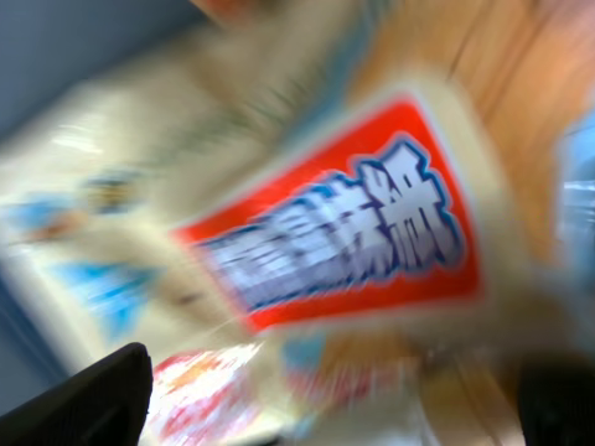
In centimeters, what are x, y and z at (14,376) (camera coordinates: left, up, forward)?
(12.3, -6.7, 18.3)

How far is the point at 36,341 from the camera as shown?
171 millimetres

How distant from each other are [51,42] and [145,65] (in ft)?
0.10

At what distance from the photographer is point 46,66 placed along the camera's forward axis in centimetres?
12.9

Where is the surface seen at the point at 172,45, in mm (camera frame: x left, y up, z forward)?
(36, 52, 121)

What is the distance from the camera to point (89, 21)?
122 mm

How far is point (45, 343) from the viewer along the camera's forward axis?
17.0 cm

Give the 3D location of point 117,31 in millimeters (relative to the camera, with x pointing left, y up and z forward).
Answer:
(53, 57, 122)

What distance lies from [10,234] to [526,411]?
0.17 m

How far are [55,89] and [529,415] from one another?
0.516ft

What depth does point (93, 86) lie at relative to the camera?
0.13 m

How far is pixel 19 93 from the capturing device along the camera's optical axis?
134 millimetres

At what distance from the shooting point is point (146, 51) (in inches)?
4.85

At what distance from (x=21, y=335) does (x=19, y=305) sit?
0.61 inches

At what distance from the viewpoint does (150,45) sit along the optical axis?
12.3cm

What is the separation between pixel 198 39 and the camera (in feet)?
0.39
